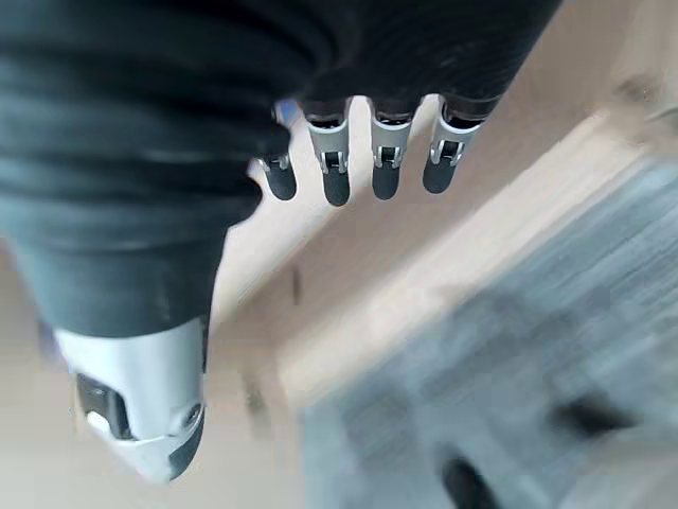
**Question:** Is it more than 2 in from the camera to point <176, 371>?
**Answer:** yes

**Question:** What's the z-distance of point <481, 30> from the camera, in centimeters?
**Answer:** around 6.3 cm

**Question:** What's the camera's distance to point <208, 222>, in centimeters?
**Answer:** around 6.0 cm

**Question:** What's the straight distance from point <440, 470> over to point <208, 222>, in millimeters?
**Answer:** around 670 mm

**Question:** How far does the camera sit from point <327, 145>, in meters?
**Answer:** around 0.136 m

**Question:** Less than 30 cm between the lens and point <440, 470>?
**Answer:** no

